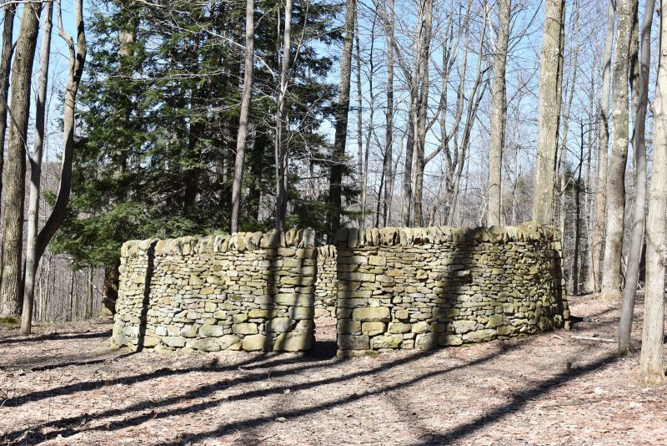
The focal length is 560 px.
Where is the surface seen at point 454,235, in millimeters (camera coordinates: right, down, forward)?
(1947, 207, 9031)

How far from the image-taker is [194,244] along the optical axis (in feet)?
31.1

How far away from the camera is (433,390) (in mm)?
6770

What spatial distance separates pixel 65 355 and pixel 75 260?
570cm

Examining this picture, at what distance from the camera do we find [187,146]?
14523 millimetres

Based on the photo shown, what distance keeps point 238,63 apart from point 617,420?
12719mm

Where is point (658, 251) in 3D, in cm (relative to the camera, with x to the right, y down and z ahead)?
(340, 30, 589)

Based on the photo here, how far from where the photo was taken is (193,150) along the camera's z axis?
1434 cm

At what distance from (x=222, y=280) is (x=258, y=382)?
2.26 m

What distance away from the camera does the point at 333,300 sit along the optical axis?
44.2ft

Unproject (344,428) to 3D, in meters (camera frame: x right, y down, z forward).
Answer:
(0.11, 1.99, 5.48)

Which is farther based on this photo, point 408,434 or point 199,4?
point 199,4

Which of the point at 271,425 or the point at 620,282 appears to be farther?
the point at 620,282

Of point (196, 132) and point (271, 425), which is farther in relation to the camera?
point (196, 132)

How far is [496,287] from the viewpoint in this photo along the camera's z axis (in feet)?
30.0

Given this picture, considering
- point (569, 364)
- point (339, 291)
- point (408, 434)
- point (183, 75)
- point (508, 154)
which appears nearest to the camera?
point (408, 434)

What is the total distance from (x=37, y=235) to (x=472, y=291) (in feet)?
26.4

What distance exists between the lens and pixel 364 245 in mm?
8875

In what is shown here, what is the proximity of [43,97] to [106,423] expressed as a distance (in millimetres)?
7451

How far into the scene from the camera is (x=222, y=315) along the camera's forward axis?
914 cm

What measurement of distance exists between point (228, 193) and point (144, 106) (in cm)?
306

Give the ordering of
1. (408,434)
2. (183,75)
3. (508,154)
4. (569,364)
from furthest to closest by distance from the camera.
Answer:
(508,154)
(183,75)
(569,364)
(408,434)

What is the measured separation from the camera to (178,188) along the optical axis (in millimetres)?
15148
